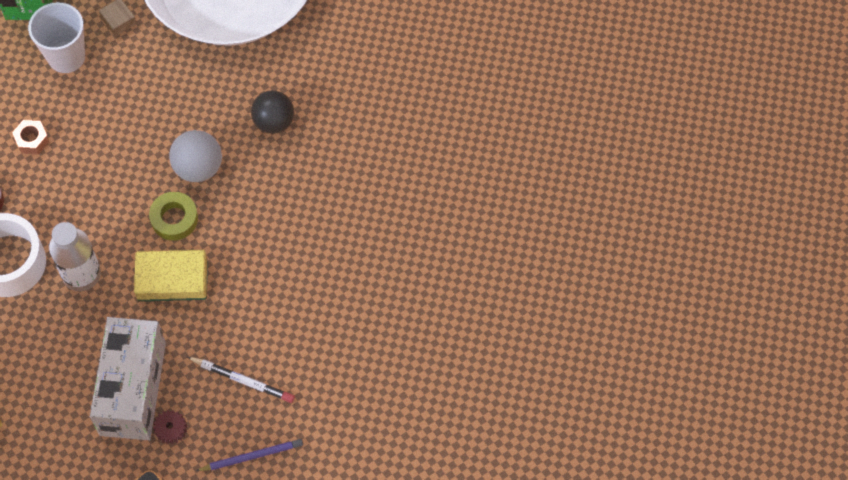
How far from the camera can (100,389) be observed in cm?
213.4

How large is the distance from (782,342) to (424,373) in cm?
44.8

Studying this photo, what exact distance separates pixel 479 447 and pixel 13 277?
2.003ft

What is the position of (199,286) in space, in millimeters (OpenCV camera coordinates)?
(-279, 58, 2237)

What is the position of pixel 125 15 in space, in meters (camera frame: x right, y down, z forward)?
(-0.399, -0.300, 2.407)

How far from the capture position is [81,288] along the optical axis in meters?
2.258

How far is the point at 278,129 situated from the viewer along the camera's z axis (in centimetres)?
232.6

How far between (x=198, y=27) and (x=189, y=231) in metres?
0.303

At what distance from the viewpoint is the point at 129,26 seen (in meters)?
2.418

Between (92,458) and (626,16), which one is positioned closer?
(92,458)

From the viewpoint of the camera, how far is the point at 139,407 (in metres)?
2.125

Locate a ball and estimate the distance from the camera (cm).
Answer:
[195, 156], 227.4 cm

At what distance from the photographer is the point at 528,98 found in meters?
2.382

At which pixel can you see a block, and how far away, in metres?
[117,17], 2.406 metres

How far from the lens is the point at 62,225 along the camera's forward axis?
216.9 cm

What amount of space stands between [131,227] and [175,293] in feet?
0.403

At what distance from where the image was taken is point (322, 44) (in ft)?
7.919

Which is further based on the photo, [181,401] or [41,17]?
[41,17]
